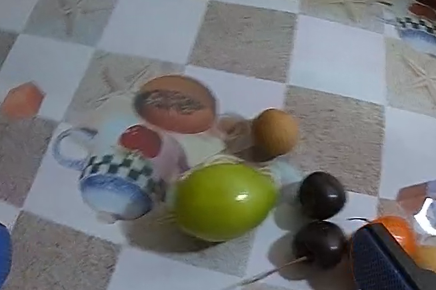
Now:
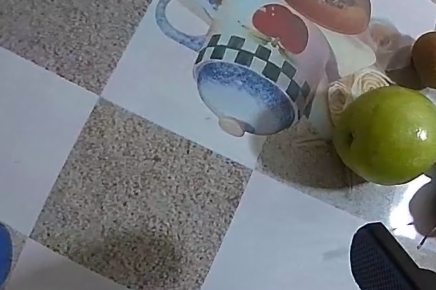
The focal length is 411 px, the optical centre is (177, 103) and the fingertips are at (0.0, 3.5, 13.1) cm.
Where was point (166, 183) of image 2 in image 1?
[64, 260]
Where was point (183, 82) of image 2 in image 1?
[72, 192]
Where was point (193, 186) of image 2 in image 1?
[82, 260]
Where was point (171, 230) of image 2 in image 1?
out of view
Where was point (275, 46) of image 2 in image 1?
[135, 156]
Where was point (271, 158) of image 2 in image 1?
[137, 235]
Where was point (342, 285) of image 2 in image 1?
out of view
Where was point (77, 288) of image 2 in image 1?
out of view
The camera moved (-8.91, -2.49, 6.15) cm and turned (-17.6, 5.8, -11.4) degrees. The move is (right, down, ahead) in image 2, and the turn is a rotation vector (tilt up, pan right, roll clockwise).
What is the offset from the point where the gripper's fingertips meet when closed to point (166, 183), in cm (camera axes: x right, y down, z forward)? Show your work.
Same point in image 1: (64, 260)
Lens distortion: too large to triangulate
Depth ≈ 15.3 cm
Right of the camera = (x - centre x) · depth / focal length = (166 - 177) · 15.3 / 411 = -0.4 cm
Down from the camera = (y - centre y) · depth / focal length = (183 - 103) · 15.3 / 411 = 3.0 cm
From the fingertips = (right, down, depth) - fingertips = (-0.4, 3.0, 15.3) - (0.0, 3.5, 13.1) = (-0.4, -0.5, 2.2) cm
Would the fingertips close on that exact spot? no
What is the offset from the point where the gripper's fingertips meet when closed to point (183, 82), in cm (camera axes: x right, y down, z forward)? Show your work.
Same point in image 1: (72, 192)
Lens distortion: small
Corrected for the turn = (72, 192) rotated by (17.6, -5.8, 11.4) degrees = (24, 39)
Disparity in x = 24 - 183 = -159 px
Pixels from centre = 24 - 177 = -153 px
Depth = (focal length · move right - pixels from centre · move ahead) / disparity = (411 · (-8.91) - (-153) · 6.15) / (-159) = (-3662.01 - (-940.95)) / (-159) = -2721.06 / (-159) = 17.1 cm
Right of the camera = (x - centre x) · depth / focal length = (183 - 177) · 17.1 / 411 = 0.2 cm
Down from the camera = (y - centre y) · depth / focal length = (82 - 103) · 17.1 / 411 = -0.9 cm
From the fingertips = (right, down, depth) - fingertips = (0.2, -0.9, 17.1) - (0.0, 3.5, 13.1) = (0.2, -4.4, 4.0) cm
Would the fingertips close on that exact spot? no
